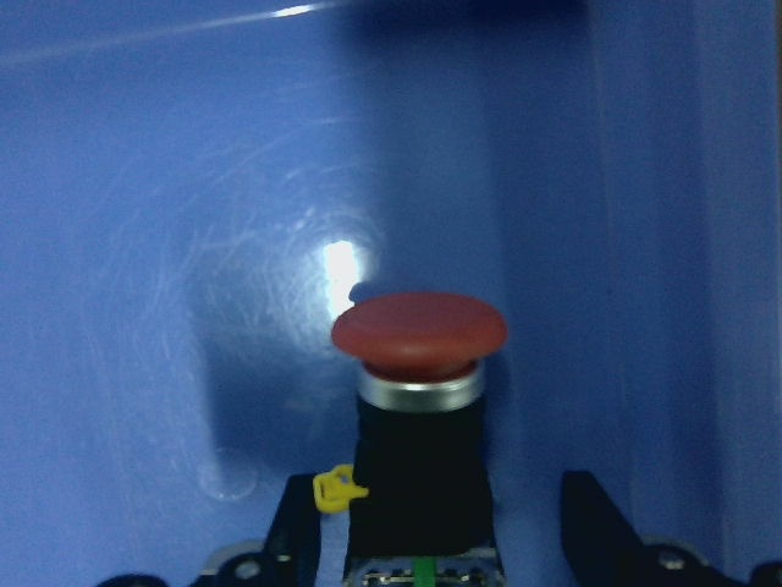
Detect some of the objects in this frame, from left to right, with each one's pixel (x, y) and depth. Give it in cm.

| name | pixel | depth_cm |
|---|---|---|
| blue plastic bin | [192, 195] | 14.1 |
| red emergency stop button | [411, 336] | 11.1 |

